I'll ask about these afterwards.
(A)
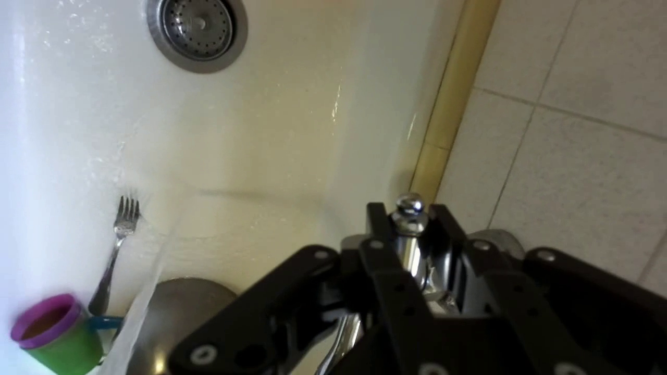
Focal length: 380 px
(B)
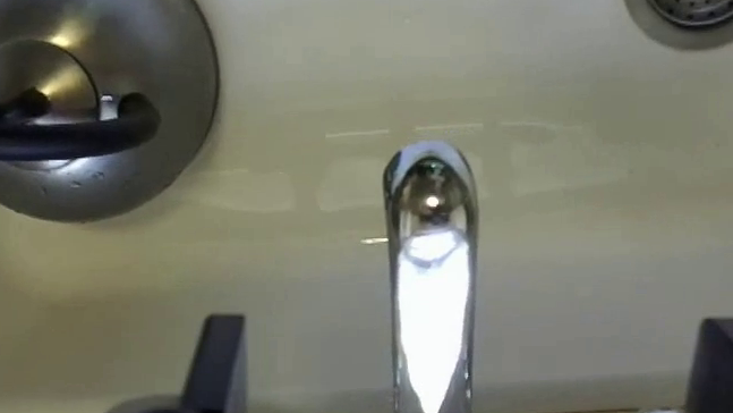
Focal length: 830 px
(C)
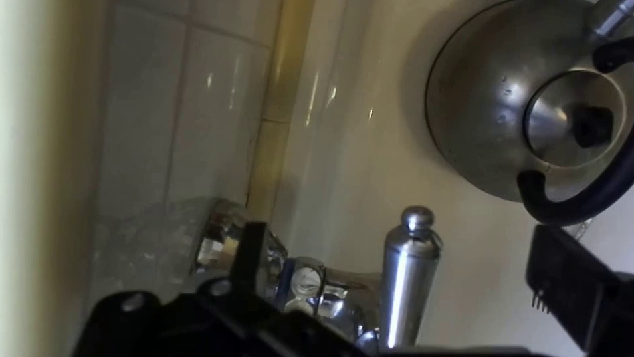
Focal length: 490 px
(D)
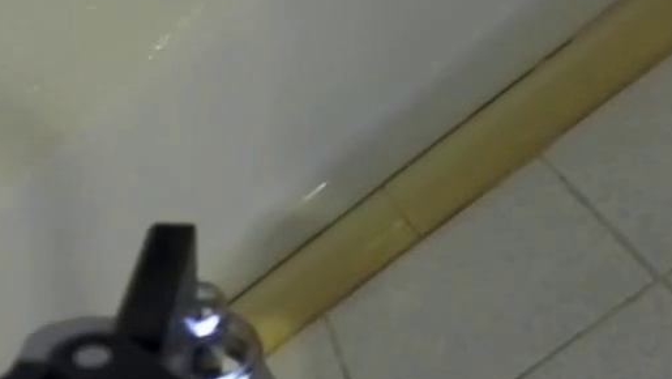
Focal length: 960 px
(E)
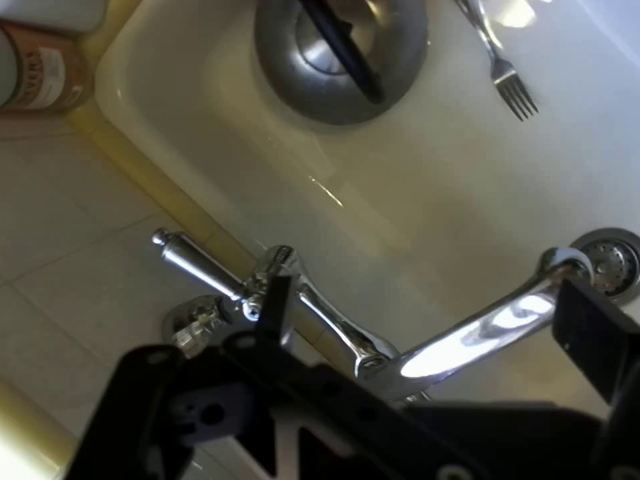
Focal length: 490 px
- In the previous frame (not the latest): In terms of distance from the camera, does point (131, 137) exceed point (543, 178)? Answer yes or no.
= yes
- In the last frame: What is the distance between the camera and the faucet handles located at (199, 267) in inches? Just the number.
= 11
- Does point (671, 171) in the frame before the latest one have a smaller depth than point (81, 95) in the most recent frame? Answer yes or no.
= yes
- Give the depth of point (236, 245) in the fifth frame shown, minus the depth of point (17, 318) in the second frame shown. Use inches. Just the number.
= -5
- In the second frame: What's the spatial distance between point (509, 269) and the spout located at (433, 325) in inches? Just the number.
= 15
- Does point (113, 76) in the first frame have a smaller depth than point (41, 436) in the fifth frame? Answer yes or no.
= no
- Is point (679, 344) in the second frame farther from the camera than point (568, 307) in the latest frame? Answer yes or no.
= yes
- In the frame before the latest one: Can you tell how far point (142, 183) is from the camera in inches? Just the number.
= 20
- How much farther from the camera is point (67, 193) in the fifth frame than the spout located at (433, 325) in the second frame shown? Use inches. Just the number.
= 5
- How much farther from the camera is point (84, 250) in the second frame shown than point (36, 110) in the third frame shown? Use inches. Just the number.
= 22
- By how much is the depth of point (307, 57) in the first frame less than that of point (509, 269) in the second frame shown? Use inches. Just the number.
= 7
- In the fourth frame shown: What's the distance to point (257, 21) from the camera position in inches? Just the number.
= 20
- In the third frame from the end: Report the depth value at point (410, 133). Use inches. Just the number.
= 21
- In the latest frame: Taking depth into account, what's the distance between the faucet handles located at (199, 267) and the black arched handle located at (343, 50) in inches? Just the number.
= 8
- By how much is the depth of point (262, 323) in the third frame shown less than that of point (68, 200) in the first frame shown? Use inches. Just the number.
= 16
